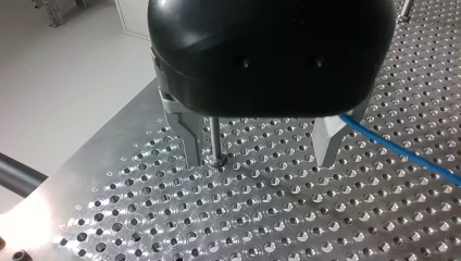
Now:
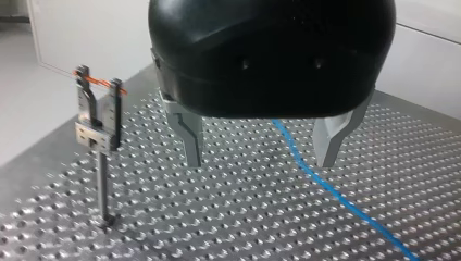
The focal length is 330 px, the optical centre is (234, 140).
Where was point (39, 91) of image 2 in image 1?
[129, 59]
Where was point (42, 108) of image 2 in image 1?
[134, 74]
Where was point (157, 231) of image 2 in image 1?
[268, 168]
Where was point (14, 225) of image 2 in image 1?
[133, 167]
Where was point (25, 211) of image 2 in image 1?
[141, 154]
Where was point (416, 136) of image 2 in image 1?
out of view
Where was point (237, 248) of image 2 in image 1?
[358, 183]
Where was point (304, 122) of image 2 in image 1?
[421, 42]
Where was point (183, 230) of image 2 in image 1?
[295, 166]
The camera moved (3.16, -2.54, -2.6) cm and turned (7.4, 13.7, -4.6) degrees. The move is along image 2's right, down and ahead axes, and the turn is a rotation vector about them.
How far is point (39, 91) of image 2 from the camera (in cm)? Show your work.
Same point in image 1: (129, 59)
Lens distortion: small
With the camera's turn undone = (129, 59) rotated by (-7.4, -13.7, 4.6) degrees = (43, 85)
Disparity in y = 85 − 91 = -6 px, too small to triangulate
Estimated depth ≈ 151.3 cm
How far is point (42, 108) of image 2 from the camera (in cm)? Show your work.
Same point in image 1: (134, 74)
Lens distortion: small
With the camera's turn undone = (134, 74) rotated by (-7.4, -13.7, 4.6) degrees = (47, 101)
Disparity in y = 101 − 108 = -7 px, too small to triangulate
Estimated depth ≈ 143.7 cm
